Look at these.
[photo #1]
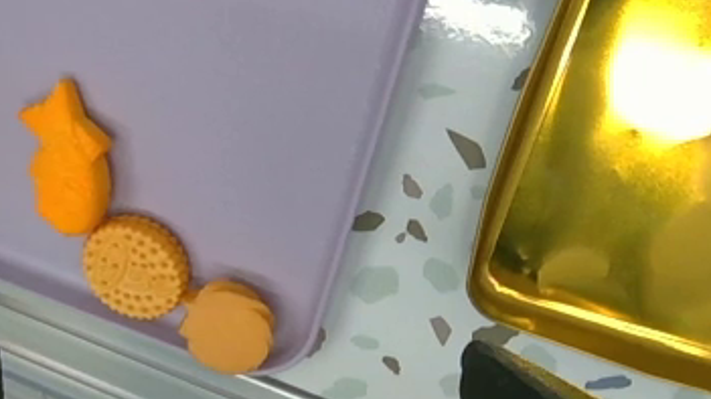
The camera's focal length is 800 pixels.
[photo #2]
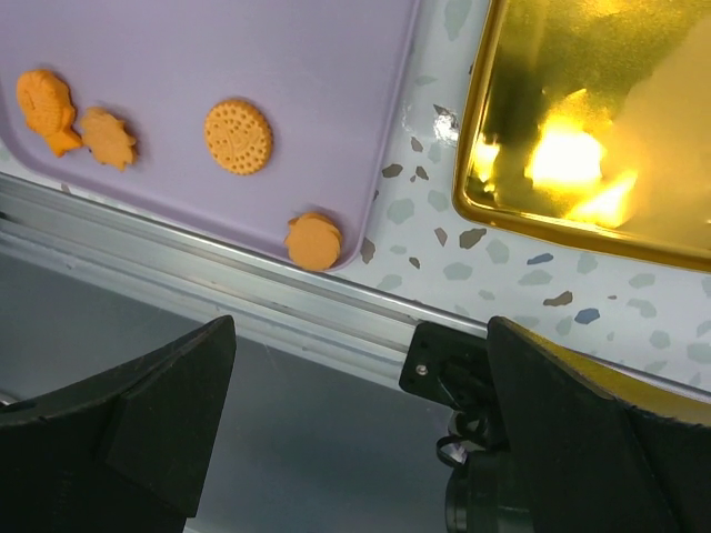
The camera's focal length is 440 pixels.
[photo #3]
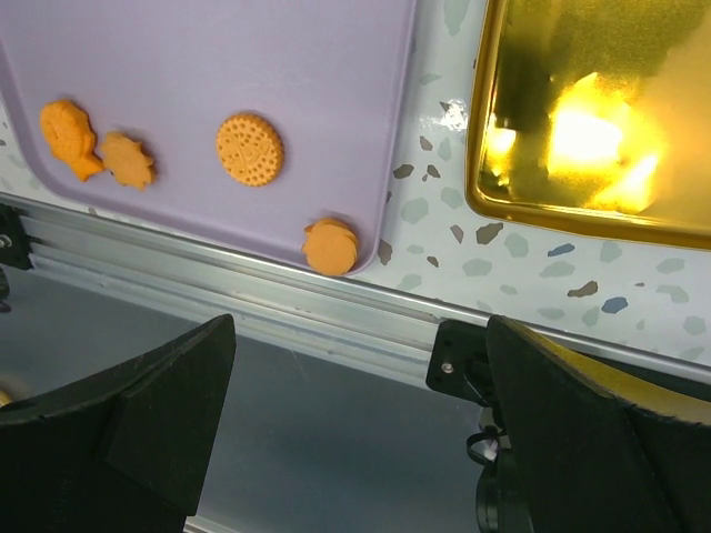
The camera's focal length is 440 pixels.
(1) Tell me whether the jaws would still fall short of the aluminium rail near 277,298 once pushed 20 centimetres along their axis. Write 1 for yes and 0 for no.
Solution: 0
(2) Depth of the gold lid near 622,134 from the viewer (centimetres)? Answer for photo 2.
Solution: 23.2 centimetres
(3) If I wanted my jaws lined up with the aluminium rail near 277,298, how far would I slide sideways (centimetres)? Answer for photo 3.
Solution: 7.2 centimetres to the left
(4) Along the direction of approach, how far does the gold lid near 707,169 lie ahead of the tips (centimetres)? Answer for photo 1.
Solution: 10.0 centimetres
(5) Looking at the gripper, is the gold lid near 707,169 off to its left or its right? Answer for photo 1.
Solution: right
